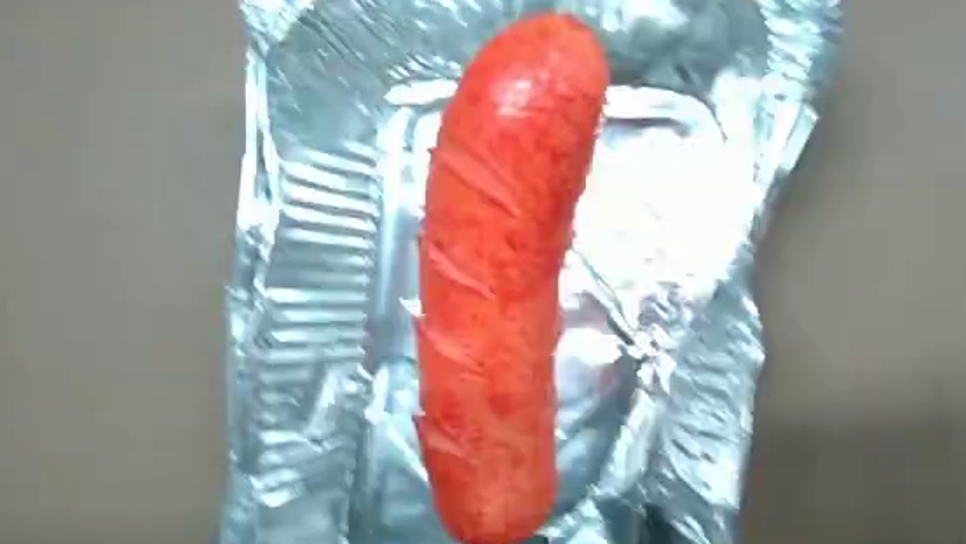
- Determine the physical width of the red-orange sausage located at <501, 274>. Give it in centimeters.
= 2.1
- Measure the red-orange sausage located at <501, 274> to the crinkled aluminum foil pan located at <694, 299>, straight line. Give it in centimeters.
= 9.7
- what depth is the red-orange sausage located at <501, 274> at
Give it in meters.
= 0.102
